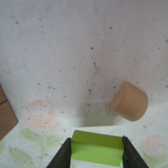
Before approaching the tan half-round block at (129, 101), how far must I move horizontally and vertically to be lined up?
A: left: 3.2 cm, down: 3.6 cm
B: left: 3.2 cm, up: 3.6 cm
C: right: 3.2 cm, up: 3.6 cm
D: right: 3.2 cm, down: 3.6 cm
C
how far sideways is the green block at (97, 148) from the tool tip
right: 0.1 cm
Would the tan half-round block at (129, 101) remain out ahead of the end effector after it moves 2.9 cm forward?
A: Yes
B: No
B
